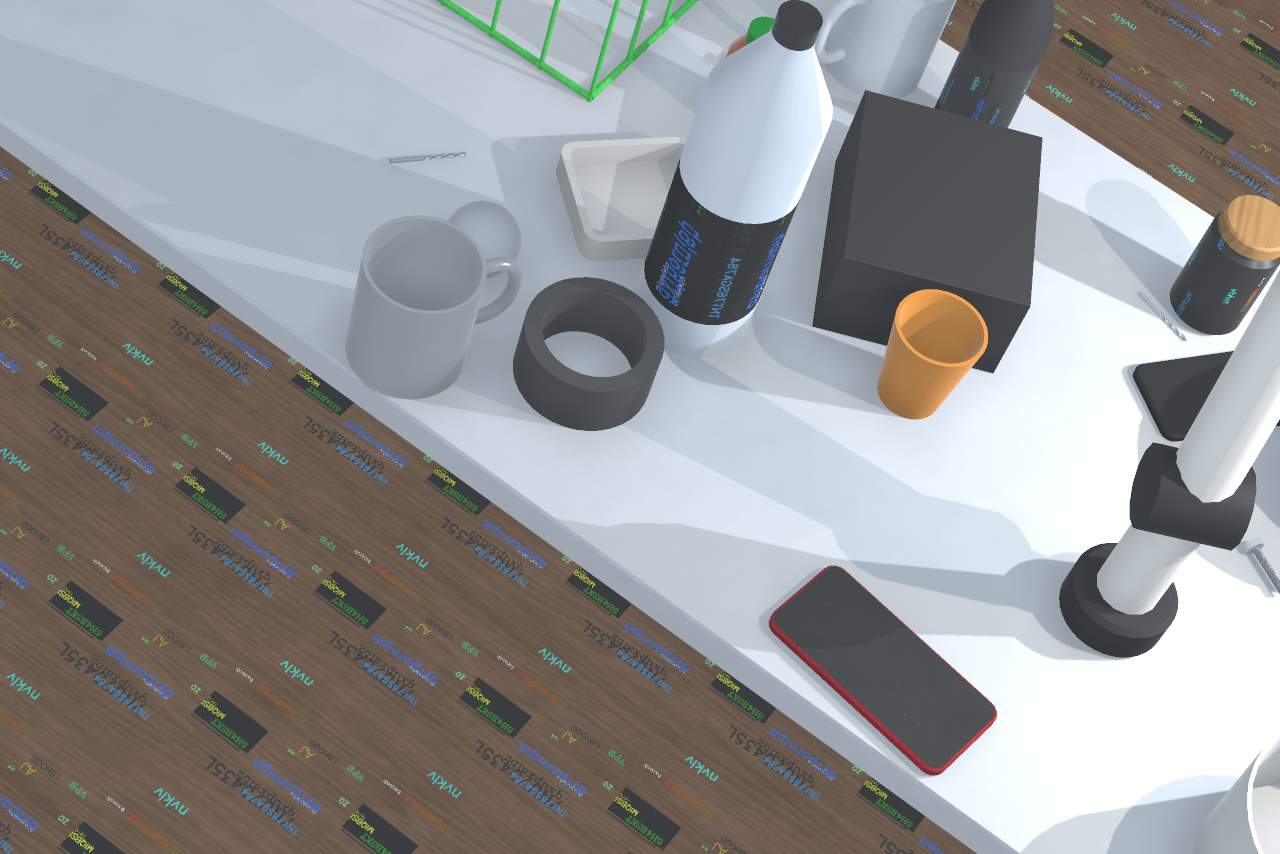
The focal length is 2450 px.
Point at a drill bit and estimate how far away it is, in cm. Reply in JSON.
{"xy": [425, 157], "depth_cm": 185.0}
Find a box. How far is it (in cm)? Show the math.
Pixel: (929, 220)
Opposite edges: (829, 205), (1033, 258)
Apparent span = √((1033 − 829)² + (258 − 205)²) = 211 px
Physical span ≈ 16.3 cm
Depth = focal length × physical span / apparent span = 2450 × 16.3 / 211 = 189.3 cm
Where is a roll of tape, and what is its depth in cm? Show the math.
Pixel: (599, 318)
Opposite edges: (563, 426), (611, 282)
Apparent span = √((611 − 563)² + (426 − 282)²) = 152 px
Physical span ≈ 11.2 cm
Depth = focal length × physical span / apparent span = 2450 × 11.2 / 152 = 180.5 cm
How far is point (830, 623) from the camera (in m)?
1.68
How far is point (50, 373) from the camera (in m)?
2.48
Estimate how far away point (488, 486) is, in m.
1.71
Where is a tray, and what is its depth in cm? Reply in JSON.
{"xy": [617, 193], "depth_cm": 187.0}
